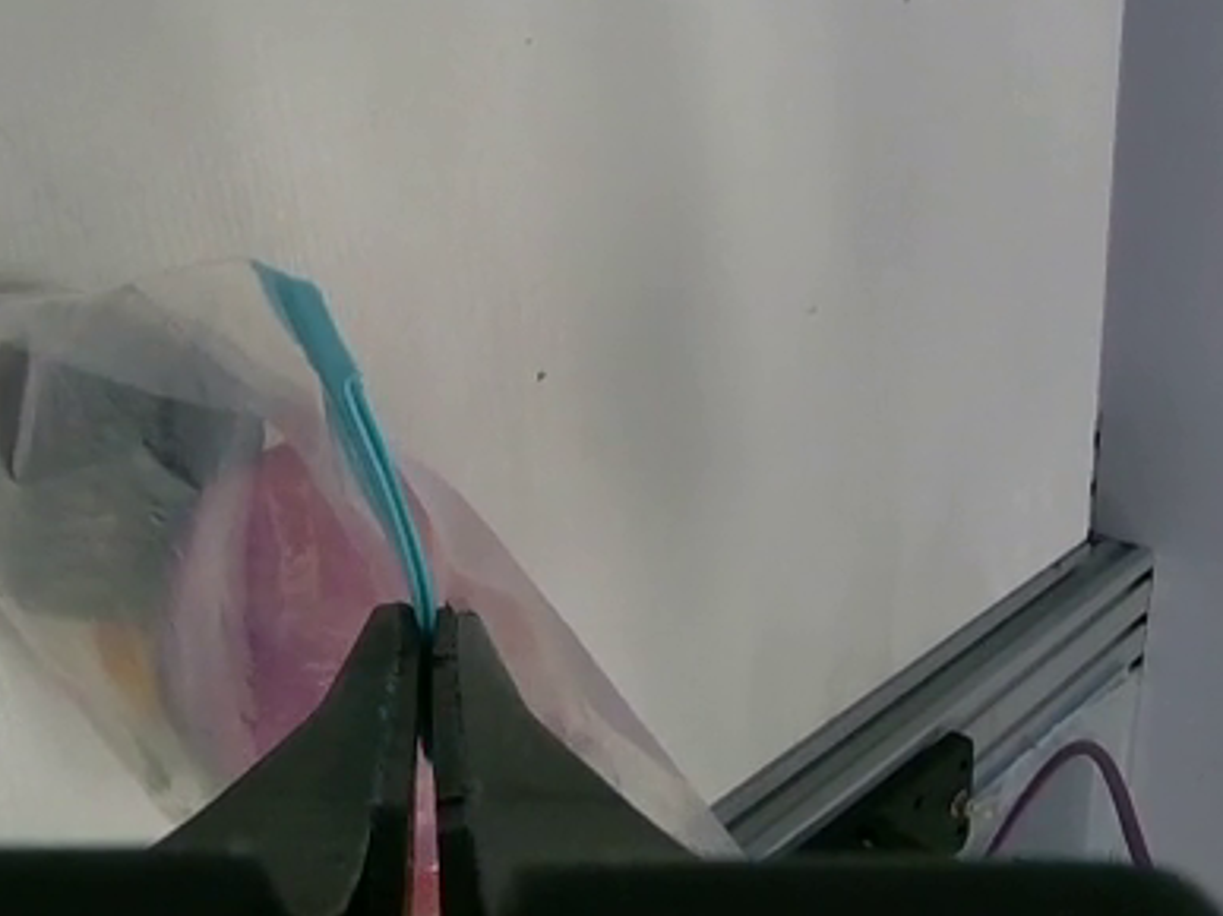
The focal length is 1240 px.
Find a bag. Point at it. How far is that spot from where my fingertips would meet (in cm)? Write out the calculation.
Where the fingertips would meet: pixel (434, 642), depth ≈ 14.9 cm
Bag: pixel (134, 510), depth ≈ 26.5 cm
Ahead = object depth − fingertip depth = 26.5 − 14.9 = 11.6 cm
Right of the fingertips ≈ -6.6 cm
Down from the fingertips ≈ -1.3 cm
Distance = √(ahead² + right² + down²) = √(11.6² + (-6.6)² + (-1.3)²) = 13.4 cm
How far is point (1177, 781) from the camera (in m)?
0.761
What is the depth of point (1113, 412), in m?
0.713
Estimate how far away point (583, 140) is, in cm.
37.6
